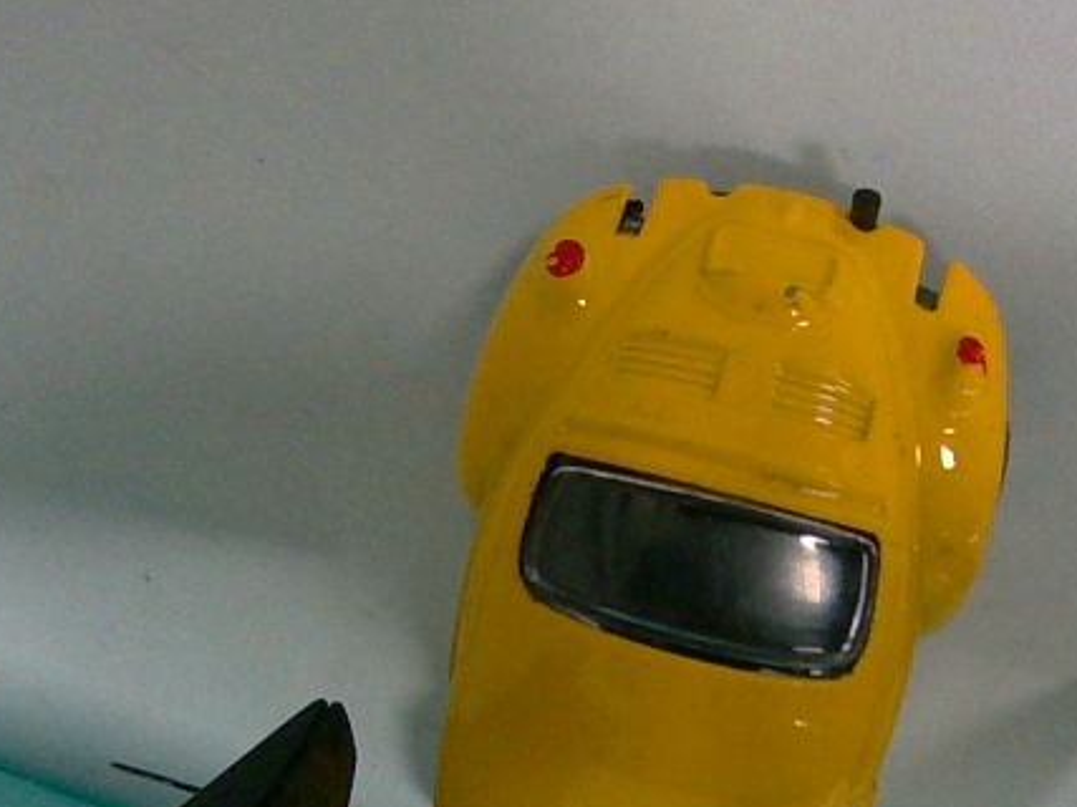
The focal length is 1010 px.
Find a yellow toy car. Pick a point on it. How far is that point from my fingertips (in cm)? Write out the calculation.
Where the fingertips would meet: at (738, 708), depth ≈ 10.2 cm
Yellow toy car: at (689, 636), depth ≈ 7.5 cm
Forward = object depth - fingertip depth = 7.5 - 10.2 = -2.7 cm
Right of the fingertips ≈ -0.6 cm
Down from the fingertips ≈ -1.1 cm
Total distance = √(forward² + right² + down²) = √((-2.7)² + (-0.6)² + (-1.1)²) = 3.0 cm
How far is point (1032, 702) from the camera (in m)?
0.111
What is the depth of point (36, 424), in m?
0.120
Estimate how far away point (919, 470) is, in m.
0.080
